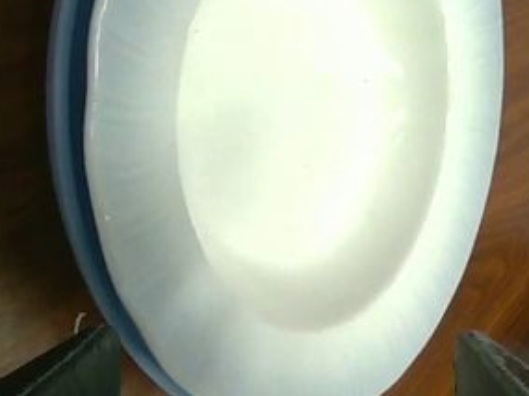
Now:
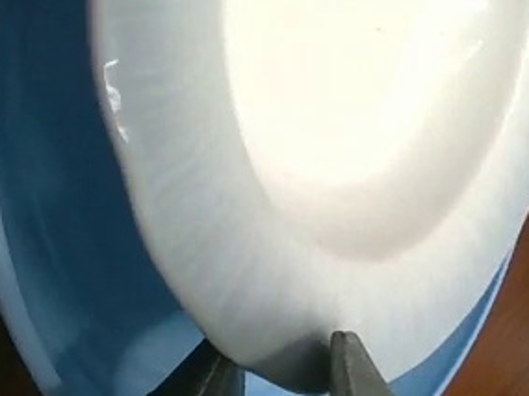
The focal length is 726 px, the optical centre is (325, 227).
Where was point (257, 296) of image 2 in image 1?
moved
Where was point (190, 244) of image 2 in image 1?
moved
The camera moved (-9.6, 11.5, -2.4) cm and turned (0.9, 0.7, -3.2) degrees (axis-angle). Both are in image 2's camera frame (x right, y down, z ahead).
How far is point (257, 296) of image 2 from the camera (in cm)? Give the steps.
Same point in image 1: it moved, so can't triangulate
Depth by eye ≈ 12.8 cm
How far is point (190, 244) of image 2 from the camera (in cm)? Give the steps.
Same point in image 1: it moved, so can't triangulate
Depth by eye ≈ 11.2 cm
